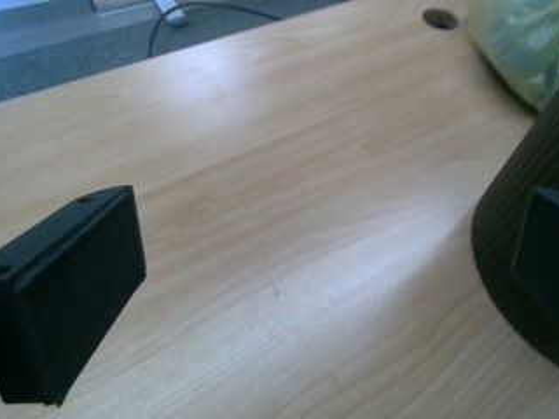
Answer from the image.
Say which is more distant from the camera: the surface at [414, 166] or the surface at [390, 88]. Answer in a sentence.
Answer:
The surface at [390, 88], it's more distant.
Depth reading at the surface at [142, 49]? Tell me briefly.
Answer:
1416 mm or so.
I'd like the distance from the camera to the surface at [483, 294]. Tell me briefly.
Answer:
Roughly 279 mm from the viewpoint.
The surface at [154, 212] — depth? Answer in a sentence.
Answer:
It's roughly 314 mm from the lens.
What's the depth to the surface at [138, 330]? Answer in a sentence.
Answer:
Its depth is about 264 mm.
how far between the surface at [138, 330] and the surface at [142, 49]
Tell me briefly.
Answer:
About 1390 mm apart.
